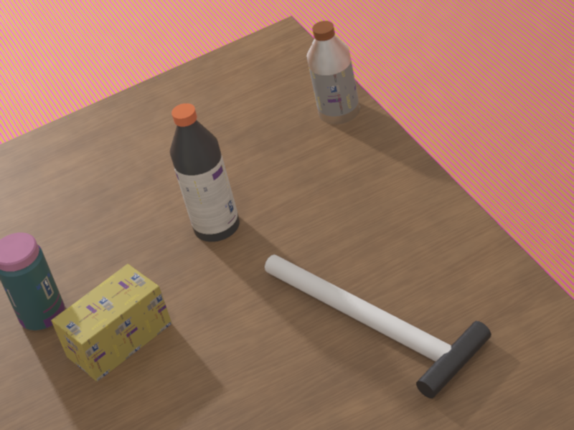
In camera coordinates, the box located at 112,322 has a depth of 6 feet.
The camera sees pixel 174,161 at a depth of 6 feet.
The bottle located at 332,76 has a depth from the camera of 6 feet.
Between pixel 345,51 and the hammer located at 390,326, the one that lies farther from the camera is pixel 345,51.
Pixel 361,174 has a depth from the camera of 6 feet.
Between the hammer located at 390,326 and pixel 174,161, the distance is 1 foot.
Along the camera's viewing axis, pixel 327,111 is 7 feet out.
